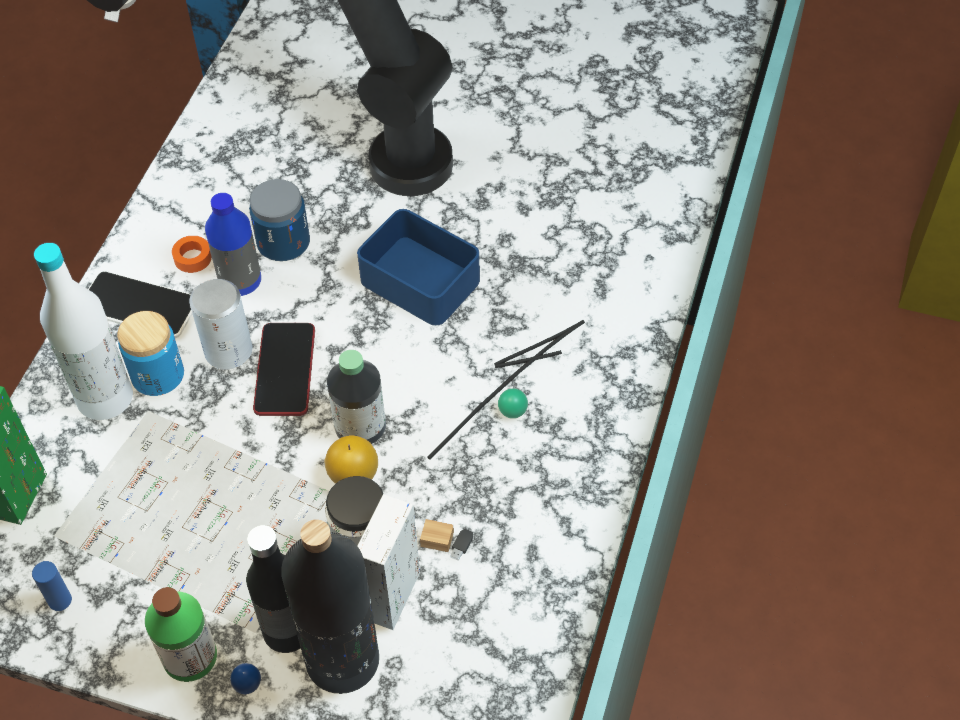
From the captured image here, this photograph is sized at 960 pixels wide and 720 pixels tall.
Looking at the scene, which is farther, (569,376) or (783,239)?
(783,239)

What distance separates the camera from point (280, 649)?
171.2 centimetres

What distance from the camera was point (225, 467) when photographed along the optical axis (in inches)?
73.61

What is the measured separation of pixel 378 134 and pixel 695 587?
112.9 centimetres

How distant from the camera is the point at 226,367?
1951 mm

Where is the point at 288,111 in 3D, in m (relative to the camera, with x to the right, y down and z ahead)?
(-0.297, -0.386, 2.243)

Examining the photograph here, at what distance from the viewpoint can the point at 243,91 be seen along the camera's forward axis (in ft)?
7.445

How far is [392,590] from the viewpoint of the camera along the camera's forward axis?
1669 mm

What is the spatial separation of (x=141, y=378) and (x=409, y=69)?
1.812ft

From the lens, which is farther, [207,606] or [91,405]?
[91,405]

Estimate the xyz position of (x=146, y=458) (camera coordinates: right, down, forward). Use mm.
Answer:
(-434, 128, 1879)

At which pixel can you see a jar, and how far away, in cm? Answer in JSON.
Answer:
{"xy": [279, 220], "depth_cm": 199.5}

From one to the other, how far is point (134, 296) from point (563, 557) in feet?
2.347

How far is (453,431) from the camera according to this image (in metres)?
1.891

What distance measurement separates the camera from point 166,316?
200.3 cm

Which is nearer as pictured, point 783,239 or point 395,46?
point 395,46

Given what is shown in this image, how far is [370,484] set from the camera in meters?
1.705

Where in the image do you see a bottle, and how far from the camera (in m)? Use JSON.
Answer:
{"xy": [232, 244], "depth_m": 1.943}

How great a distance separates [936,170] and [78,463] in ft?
6.436
